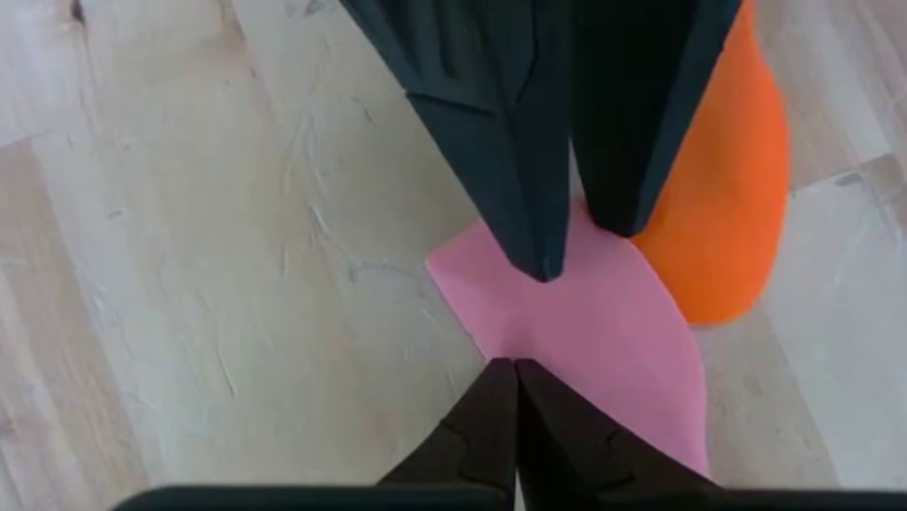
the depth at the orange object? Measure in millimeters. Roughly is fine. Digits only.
109

